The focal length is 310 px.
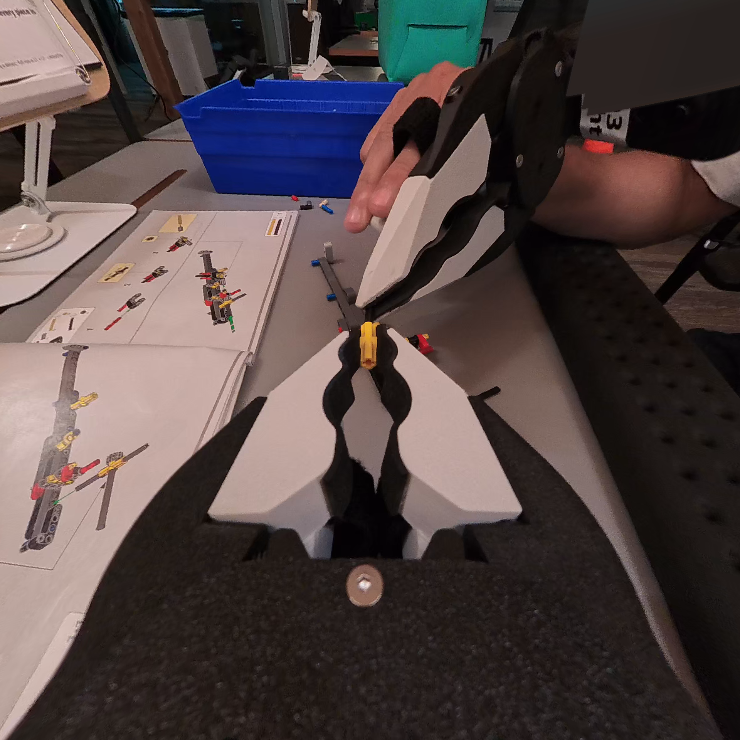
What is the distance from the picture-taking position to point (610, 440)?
19.5 cm

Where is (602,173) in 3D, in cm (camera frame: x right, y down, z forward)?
(21.8, -18.4, 29.0)

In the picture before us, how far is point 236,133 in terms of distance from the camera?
0.398 metres

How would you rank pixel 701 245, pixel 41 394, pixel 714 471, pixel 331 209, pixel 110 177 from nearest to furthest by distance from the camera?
pixel 714 471
pixel 41 394
pixel 331 209
pixel 110 177
pixel 701 245

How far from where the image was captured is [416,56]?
100.4cm

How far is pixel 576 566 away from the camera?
5.6cm

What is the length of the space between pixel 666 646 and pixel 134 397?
0.322 m

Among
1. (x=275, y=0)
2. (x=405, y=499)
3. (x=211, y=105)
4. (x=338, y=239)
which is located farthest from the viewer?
(x=275, y=0)

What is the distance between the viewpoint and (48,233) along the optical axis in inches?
14.32

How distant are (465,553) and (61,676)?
65mm

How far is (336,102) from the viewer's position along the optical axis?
1.710 ft

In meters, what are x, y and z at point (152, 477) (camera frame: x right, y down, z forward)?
(-0.130, 0.064, 0.185)

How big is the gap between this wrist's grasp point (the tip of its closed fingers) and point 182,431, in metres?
0.142

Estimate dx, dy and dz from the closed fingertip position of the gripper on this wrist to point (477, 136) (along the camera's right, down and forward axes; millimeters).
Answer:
(50, -94, -9)

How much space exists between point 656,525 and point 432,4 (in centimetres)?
139.1

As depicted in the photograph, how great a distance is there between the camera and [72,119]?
131.07 inches

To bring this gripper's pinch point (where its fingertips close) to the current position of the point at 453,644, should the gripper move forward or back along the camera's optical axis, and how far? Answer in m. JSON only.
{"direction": "back", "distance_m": 0.109}

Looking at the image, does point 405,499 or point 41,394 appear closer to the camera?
point 405,499

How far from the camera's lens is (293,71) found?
1.247m

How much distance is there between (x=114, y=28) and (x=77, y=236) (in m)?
6.012

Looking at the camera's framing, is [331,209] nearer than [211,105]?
Yes

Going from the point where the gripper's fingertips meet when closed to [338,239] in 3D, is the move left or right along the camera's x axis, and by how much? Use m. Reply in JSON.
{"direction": "left", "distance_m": 0.038}

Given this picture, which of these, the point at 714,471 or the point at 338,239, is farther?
the point at 338,239

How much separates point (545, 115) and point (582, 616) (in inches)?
8.35

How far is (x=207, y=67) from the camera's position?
3.873 meters

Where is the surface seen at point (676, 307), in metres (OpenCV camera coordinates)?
(1.352, -0.274, 1.368)

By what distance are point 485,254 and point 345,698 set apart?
195mm
